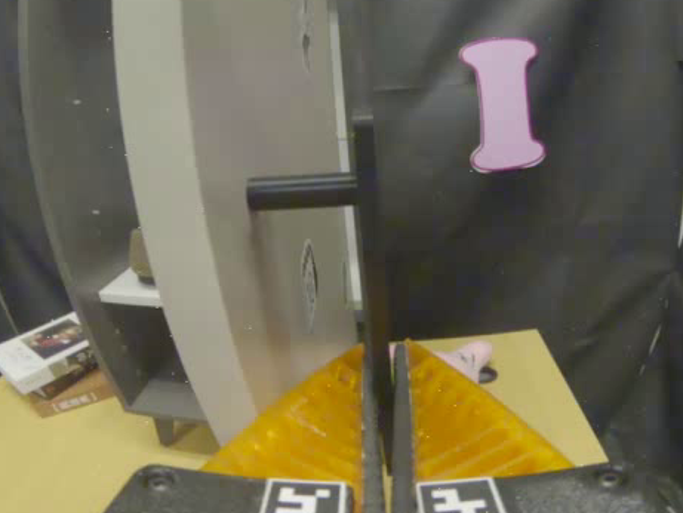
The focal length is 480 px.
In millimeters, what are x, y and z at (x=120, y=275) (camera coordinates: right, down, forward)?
(-323, 45, 652)

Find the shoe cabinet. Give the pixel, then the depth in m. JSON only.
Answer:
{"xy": [73, 111], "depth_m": 0.524}

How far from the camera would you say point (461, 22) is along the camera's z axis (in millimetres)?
847

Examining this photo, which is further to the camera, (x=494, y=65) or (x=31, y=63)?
(x=494, y=65)

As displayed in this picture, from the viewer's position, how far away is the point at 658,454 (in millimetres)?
1029

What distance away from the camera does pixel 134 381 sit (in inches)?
27.29

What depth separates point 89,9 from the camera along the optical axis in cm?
49.6

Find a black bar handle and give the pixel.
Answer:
[363, 215]

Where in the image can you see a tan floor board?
(36,476)

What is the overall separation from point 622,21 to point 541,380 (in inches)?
35.28

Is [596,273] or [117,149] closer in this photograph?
[117,149]

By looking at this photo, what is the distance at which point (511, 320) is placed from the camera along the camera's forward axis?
110.0 centimetres

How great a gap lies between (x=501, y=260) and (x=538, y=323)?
0.230 metres

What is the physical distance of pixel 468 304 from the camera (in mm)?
1089

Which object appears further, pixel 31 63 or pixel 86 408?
pixel 86 408

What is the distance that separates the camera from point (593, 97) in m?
0.868

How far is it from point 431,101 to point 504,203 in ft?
0.976

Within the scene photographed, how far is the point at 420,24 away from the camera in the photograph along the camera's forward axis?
86.0cm

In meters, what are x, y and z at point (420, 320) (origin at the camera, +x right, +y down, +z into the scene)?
(0.181, 0.179, 1.116)

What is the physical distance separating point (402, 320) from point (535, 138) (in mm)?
562
